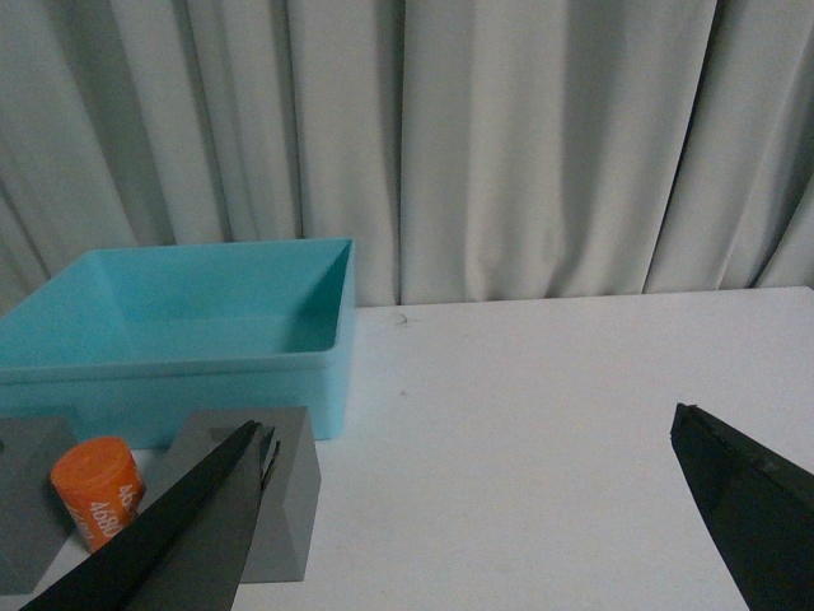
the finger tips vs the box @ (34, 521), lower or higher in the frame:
higher
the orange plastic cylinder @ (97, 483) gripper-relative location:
209 mm left, 188 mm down, 148 mm forward
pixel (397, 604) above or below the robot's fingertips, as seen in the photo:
below
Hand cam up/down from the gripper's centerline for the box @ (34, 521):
down
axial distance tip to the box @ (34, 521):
151 mm
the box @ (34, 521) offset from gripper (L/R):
266 mm left
